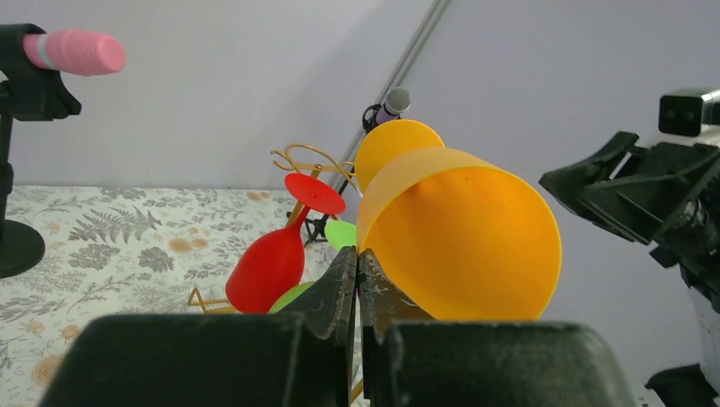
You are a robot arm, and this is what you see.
| sensor-to-surface at x=519, y=147 distance | 86.0 cm |
| distance camera to the surface at x=219, y=132 | 80.8 cm |
| far object the surface at x=232, y=118 vs the surface at x=371, y=264 | The surface at x=232, y=118 |
| the surface at x=404, y=108/the surface at x=311, y=97 farther from lens | The surface at x=311, y=97 |
| viewer distance to the surface at x=156, y=73 | 64.1 cm |
| dist the surface at x=311, y=97 to the surface at x=371, y=264 | 85.1 cm |
